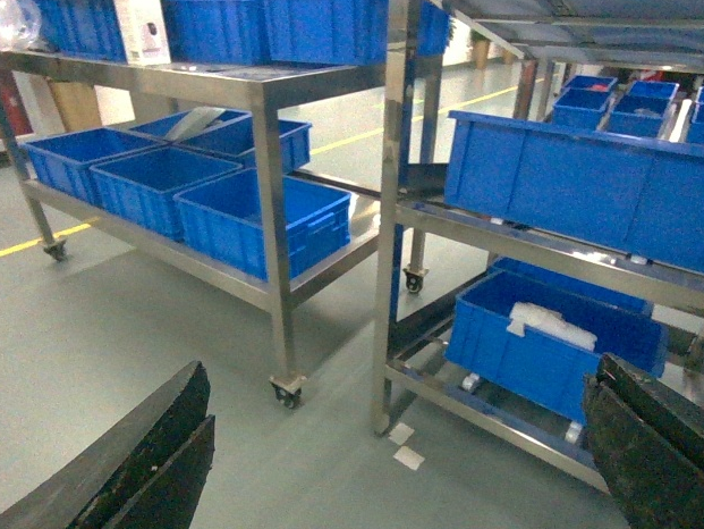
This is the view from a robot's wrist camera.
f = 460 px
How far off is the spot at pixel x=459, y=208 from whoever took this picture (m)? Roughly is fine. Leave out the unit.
0.89
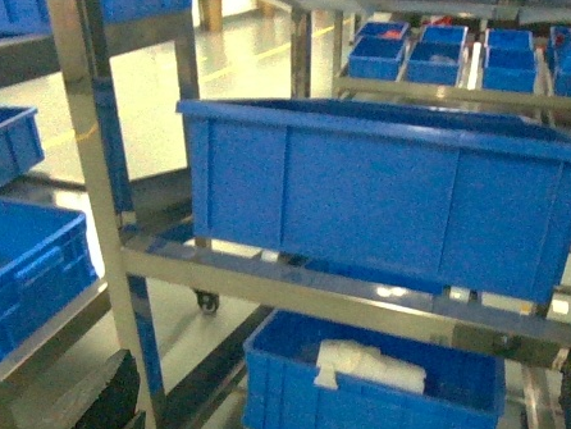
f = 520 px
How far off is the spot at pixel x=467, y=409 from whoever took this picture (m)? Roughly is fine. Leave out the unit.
0.74
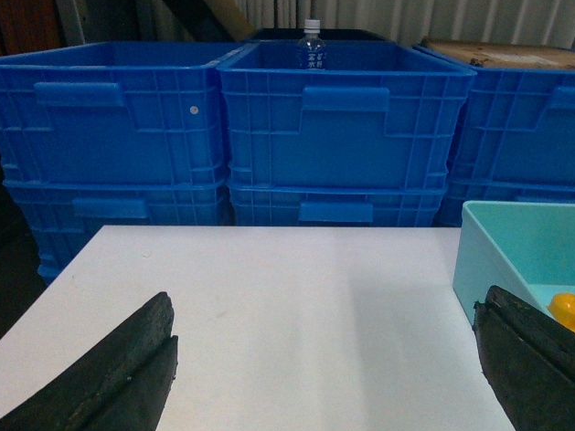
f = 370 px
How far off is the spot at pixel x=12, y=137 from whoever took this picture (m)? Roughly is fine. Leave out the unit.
0.49
